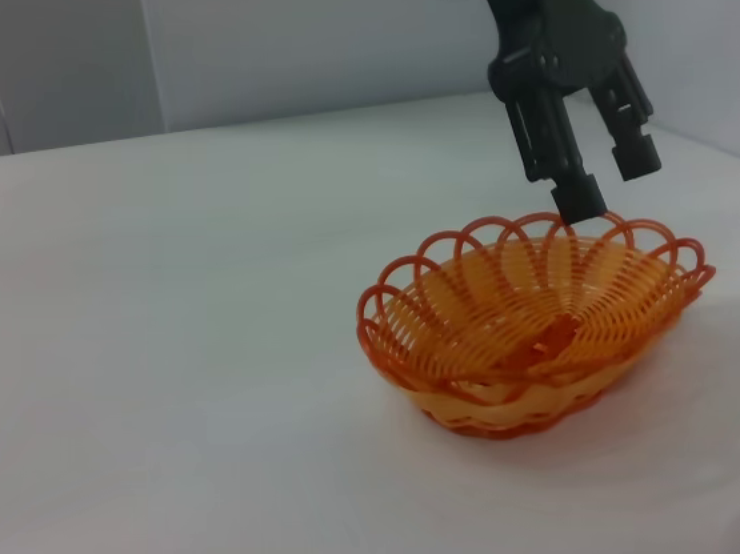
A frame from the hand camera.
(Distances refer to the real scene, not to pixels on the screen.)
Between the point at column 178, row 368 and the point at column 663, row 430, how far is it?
Around 22.0 centimetres

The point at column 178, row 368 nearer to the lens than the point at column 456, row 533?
No

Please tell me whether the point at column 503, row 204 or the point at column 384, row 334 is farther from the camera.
The point at column 503, row 204

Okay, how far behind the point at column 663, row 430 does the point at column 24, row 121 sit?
Around 76.1 centimetres

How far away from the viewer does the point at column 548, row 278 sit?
Around 41.5 centimetres

